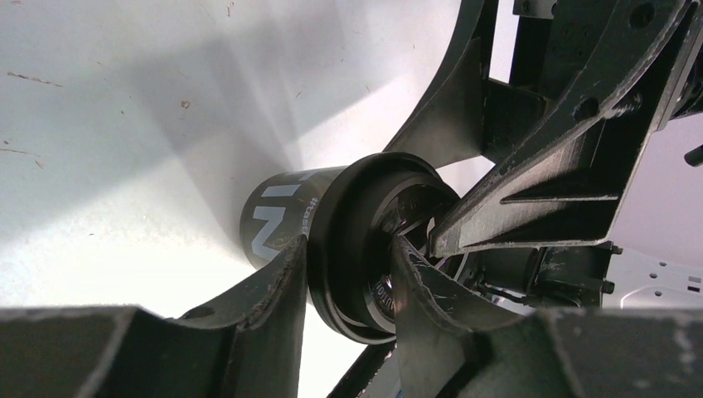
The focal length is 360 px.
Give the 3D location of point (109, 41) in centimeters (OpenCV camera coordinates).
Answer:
(-10.6, -6.9, 15.3)

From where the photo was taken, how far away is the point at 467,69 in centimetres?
19.8

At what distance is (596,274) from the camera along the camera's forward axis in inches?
14.85

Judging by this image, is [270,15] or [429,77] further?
[429,77]

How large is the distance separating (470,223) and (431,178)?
0.026 metres

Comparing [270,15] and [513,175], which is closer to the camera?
[513,175]

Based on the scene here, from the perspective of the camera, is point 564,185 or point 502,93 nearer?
point 564,185

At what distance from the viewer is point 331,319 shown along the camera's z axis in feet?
0.449

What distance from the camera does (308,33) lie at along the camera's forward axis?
23.1cm

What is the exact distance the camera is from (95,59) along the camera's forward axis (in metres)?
0.150

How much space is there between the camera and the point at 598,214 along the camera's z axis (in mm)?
158

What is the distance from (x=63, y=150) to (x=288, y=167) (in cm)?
11.7

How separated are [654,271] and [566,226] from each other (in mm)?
292

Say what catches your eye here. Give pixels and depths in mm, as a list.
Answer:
- bench (124, 166): 164 mm

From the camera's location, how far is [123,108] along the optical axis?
0.161m

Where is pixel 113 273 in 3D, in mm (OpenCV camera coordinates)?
(-113, 34, 166)

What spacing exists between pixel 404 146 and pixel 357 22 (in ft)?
0.389

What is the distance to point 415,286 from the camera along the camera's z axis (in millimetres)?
90
